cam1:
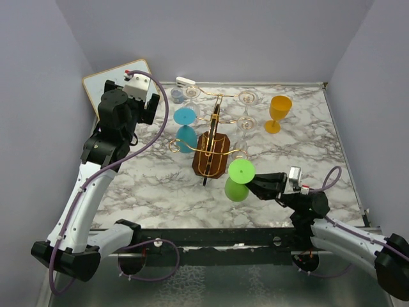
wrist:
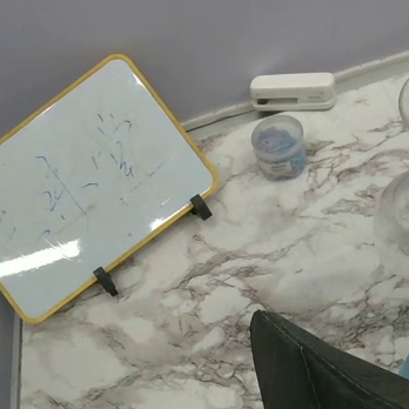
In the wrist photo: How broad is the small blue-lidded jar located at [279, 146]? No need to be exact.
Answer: ~6 cm
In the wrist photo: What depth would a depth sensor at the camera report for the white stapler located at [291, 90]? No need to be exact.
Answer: ~58 cm
